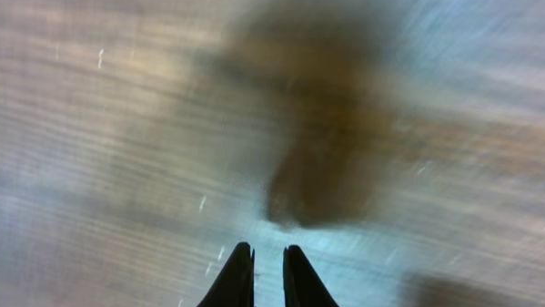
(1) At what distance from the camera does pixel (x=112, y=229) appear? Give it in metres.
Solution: Around 0.132 metres
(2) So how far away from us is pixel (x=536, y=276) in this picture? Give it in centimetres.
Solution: Around 9.3 centimetres
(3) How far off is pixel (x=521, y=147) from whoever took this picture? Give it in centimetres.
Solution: Around 8.3 centimetres
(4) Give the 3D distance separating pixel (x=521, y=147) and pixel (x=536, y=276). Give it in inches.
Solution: Around 1.7 inches
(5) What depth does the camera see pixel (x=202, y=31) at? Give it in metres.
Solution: Around 0.098 metres
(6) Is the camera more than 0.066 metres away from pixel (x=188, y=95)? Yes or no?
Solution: Yes
